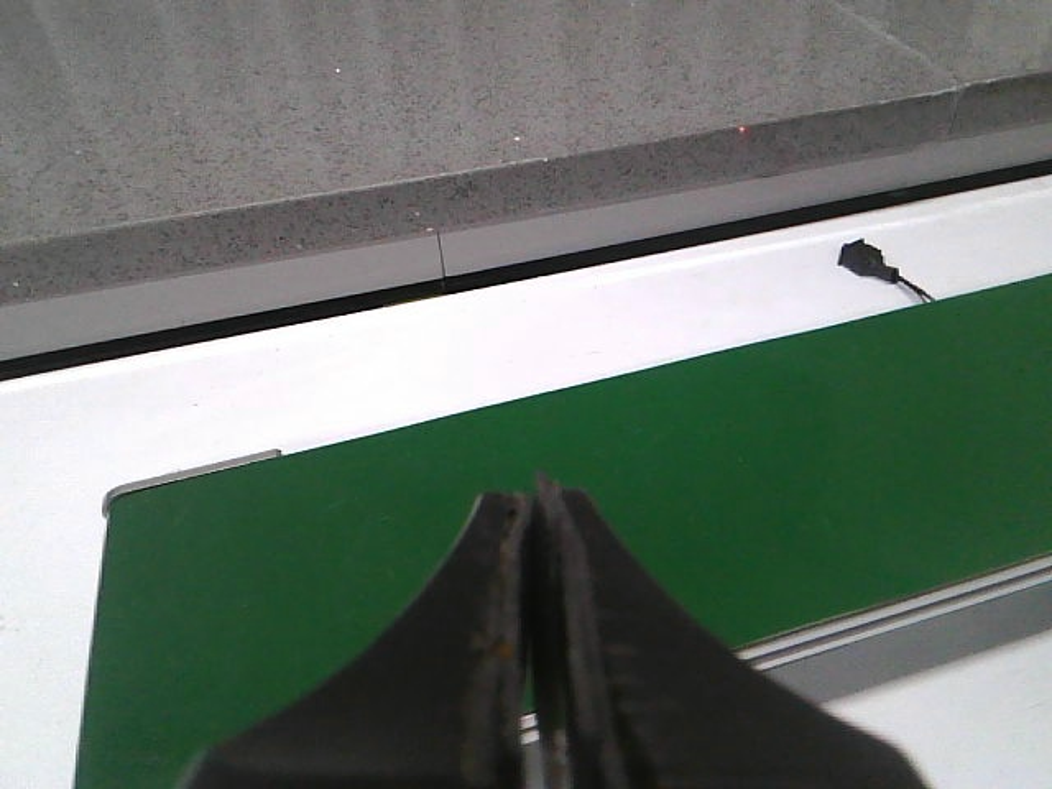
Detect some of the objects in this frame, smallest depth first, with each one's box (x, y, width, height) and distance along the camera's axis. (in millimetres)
green mat: [77, 276, 975, 513]; 350 mm
black cable connector: [838, 238, 97, 64]; 567 mm

